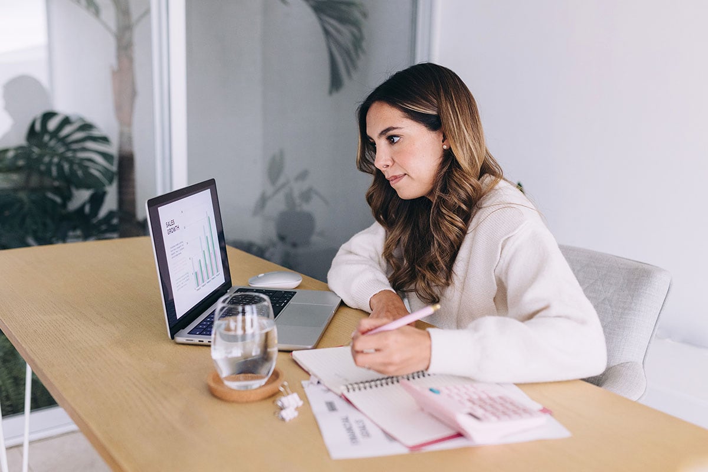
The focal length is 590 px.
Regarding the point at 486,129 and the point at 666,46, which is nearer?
the point at 666,46

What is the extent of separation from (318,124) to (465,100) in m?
1.60

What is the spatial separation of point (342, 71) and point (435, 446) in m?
2.42

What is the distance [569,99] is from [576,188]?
0.39 meters

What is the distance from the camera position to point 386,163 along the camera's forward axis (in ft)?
4.62

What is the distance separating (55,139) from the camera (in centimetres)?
220

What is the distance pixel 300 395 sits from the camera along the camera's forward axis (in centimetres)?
91

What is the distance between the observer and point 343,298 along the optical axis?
4.61 ft

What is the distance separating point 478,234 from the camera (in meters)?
1.28

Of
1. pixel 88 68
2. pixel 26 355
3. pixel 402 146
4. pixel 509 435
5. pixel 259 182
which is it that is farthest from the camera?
pixel 259 182

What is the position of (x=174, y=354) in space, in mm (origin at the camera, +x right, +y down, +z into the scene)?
(-320, 212, 1062)

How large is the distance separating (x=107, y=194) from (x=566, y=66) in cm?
198

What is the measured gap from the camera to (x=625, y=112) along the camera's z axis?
7.77 ft

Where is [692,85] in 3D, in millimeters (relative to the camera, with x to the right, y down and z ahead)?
(1238, -548, 2170)

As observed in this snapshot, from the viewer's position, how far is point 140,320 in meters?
1.24

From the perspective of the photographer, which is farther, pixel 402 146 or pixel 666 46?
pixel 666 46

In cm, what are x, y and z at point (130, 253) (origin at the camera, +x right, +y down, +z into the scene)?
(-69, 5, 183)

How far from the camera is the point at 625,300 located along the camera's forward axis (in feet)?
4.40

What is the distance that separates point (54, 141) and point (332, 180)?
128 cm

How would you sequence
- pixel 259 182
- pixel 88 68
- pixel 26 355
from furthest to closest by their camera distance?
pixel 259 182 > pixel 88 68 > pixel 26 355

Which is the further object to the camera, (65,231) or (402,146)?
(65,231)

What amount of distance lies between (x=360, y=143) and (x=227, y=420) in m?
0.93

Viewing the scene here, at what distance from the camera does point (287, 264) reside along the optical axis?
2.89 m
